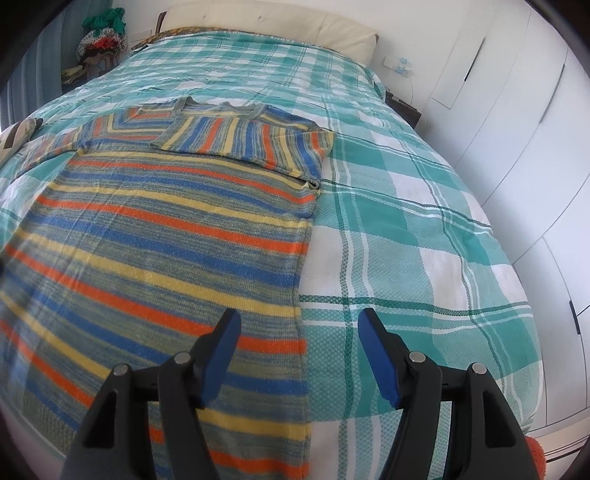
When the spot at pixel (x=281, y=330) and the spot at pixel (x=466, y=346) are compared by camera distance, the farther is the spot at pixel (x=466, y=346).
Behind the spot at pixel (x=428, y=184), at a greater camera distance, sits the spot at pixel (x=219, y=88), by 4.6 in.
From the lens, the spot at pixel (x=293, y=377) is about 4.9 in away.
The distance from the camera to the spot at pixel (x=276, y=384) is 4.7 in.
